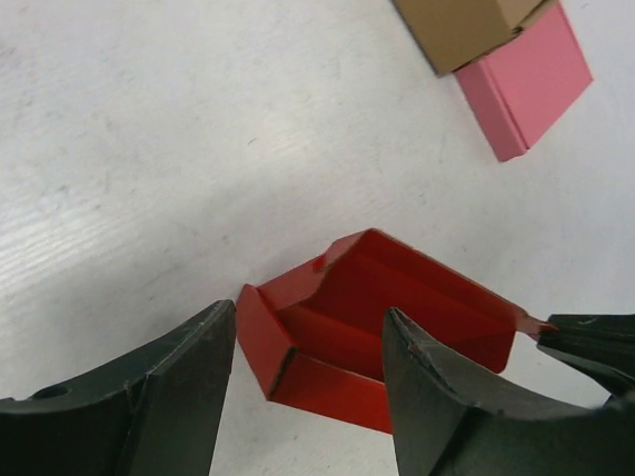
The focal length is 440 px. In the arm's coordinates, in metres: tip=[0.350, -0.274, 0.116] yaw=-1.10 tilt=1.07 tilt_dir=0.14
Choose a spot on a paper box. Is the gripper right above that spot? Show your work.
Paper box: at (339, 378)
Going straight down, the gripper lands at: (218, 310)
Gap right in the picture ≈ 0.025 m
Gap up in the picture ≈ -0.026 m
Picture right, in the arm's axes = (cos(yaw), sin(yaw)) = (cos(-1.10), sin(-1.10)) = (0.454, -0.891)
Picture up, in the arm's axes = (-sin(yaw), cos(yaw)) = (0.891, 0.454)
Move = gap right × picture right + gap up × picture up = 0.025 × (0.454, -0.891) + (-0.026) × (0.891, 0.454) = (-0.012, -0.034) m
Goal = tip + move = (0.350, -0.274) + (-0.012, -0.034) = (0.338, -0.308) m
Length of the move = √((-0.012)² + (-0.034)²) = 0.036 m
Lined up (within 0.02 m)? 0.036 ≥ 0.02, so no
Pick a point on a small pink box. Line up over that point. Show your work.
Small pink box: at (519, 87)
Going straight down, the gripper lands at: (218, 310)
Gap right in the picture ≈ 0.219 m
Gap up in the picture ≈ 0.169 m
Picture right, in the arm's axes = (cos(yaw), sin(yaw)) = (cos(-1.10), sin(-1.10)) = (0.454, -0.891)
Picture up, in the arm's axes = (-sin(yaw), cos(yaw)) = (0.891, 0.454)
Move = gap right × picture right + gap up × picture up = 0.219 × (0.454, -0.891) + 0.169 × (0.891, 0.454) = (0.250, -0.118) m
Goal = tip + move = (0.350, -0.274) + (0.250, -0.118) = (0.600, -0.392) m
Length of the move = √(0.250² + (-0.118)²) = 0.276 m
Lined up already (within 0.02 m)? 0.276 ≥ 0.02, so no
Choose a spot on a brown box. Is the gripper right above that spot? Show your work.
Brown box: at (455, 26)
Going straight down, the gripper lands at: (218, 310)
Gap right in the picture ≈ 0.143 m
Gap up in the picture ≈ 0.189 m
Picture right, in the arm's axes = (cos(yaw), sin(yaw)) = (cos(-1.10), sin(-1.10)) = (0.454, -0.891)
Picture up, in the arm's axes = (-sin(yaw), cos(yaw)) = (0.891, 0.454)
Move = gap right × picture right + gap up × picture up = 0.143 × (0.454, -0.891) + 0.189 × (0.891, 0.454) = (0.233, -0.042) m
Goal = tip + move = (0.350, -0.274) + (0.233, -0.042) = (0.583, -0.316) m
Length of the move = √(0.233² + (-0.042)²) = 0.237 m
Lined up (within 0.02 m)? 0.237 ≥ 0.02, so no
